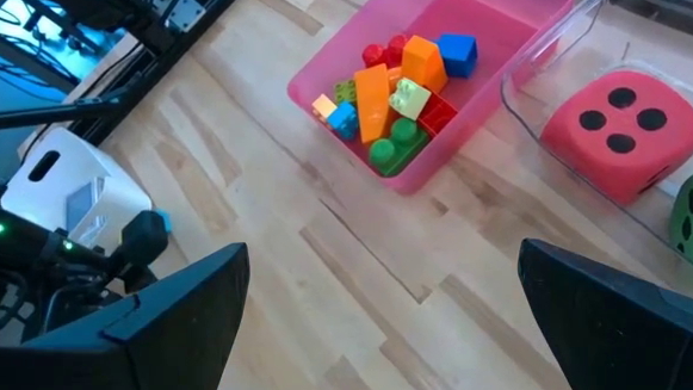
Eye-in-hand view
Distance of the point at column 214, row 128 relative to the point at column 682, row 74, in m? approx. 0.546 meters
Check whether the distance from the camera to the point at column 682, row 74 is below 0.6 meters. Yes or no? yes
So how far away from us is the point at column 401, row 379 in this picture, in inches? approx. 13.7 inches
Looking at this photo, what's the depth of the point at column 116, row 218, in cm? approx. 51.4 centimeters
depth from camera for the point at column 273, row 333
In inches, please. approx. 16.3 inches
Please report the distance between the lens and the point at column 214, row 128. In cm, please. approx. 56.6 centimeters
